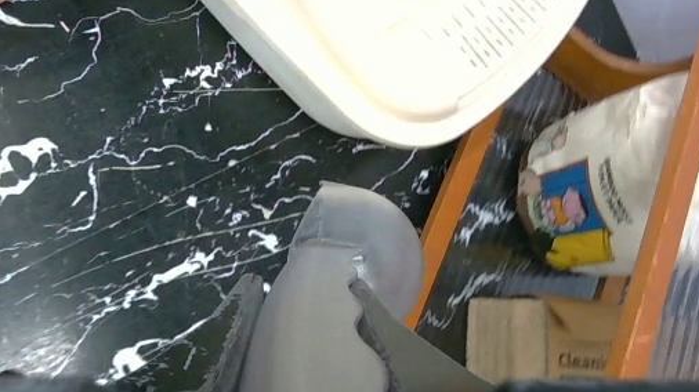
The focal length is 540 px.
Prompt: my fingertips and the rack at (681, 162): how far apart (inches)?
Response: 9.4

